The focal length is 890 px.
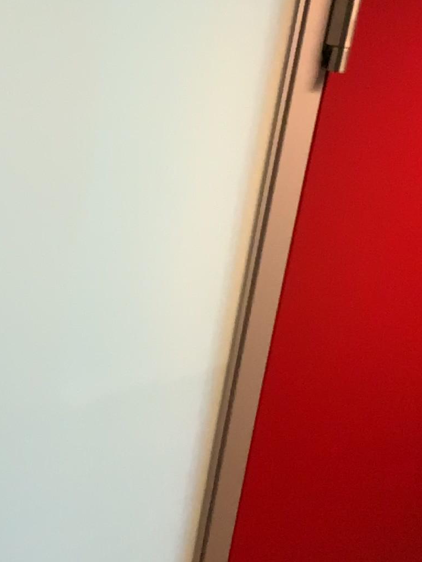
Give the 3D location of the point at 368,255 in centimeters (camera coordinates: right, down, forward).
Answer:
(20, -3, 112)

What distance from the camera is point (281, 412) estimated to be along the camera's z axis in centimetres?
109

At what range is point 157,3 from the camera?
73cm

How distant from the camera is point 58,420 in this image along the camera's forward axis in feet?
2.69

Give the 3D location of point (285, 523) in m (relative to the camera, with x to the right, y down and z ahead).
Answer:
(0.10, 0.32, 1.20)

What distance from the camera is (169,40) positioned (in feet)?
2.48

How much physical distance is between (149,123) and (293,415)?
1.59 ft

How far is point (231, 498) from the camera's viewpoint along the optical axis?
3.53 ft

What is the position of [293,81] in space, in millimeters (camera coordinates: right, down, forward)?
(83, -200, 889)

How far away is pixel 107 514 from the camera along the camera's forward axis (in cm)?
93

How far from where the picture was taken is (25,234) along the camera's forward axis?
0.72 metres

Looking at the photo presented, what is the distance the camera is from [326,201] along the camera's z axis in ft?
3.29

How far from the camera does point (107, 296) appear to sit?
0.81m
